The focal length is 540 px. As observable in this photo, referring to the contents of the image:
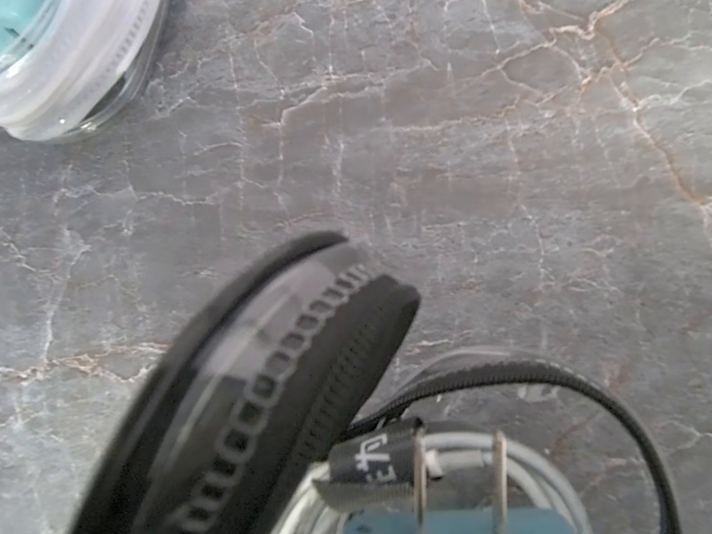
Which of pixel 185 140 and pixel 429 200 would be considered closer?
pixel 429 200

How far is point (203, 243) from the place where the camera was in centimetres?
19.6

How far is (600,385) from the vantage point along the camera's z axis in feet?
0.445

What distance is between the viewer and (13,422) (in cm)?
20.1

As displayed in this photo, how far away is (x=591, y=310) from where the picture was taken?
0.467 ft

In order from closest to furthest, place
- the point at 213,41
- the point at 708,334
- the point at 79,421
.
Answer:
1. the point at 708,334
2. the point at 79,421
3. the point at 213,41

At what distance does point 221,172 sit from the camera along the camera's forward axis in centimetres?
20.2

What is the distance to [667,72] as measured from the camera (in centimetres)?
15.4

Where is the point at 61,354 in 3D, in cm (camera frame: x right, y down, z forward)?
(-9.7, 2.9, 20.3)

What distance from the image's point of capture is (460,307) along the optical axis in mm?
156

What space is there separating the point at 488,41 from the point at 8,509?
211 millimetres

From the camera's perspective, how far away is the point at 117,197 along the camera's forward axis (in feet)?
0.704

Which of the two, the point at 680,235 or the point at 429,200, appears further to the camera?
the point at 429,200

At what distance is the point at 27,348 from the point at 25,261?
3.1cm

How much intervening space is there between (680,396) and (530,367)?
40 millimetres

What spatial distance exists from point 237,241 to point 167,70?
0.076 m

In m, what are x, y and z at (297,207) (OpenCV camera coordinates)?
(-0.017, -0.017, 0.187)
